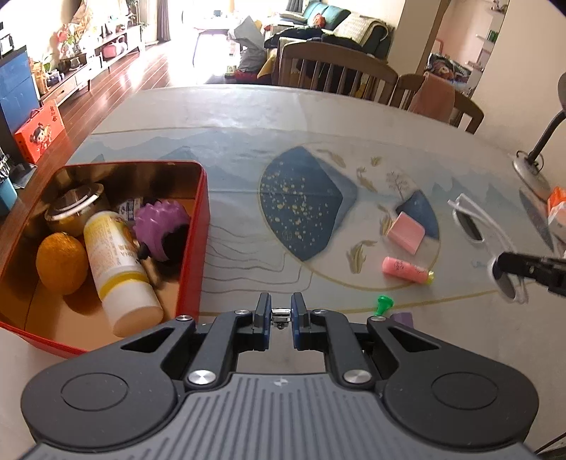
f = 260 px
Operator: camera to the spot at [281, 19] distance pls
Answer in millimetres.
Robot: The depth is 2756mm.
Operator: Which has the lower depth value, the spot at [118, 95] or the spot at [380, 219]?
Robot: I'd say the spot at [380, 219].
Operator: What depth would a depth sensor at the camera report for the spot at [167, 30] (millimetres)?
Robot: The depth is 3112mm.
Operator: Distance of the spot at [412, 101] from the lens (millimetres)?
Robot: That's 862mm.
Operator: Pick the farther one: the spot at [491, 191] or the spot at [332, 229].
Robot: I'd go with the spot at [491, 191].
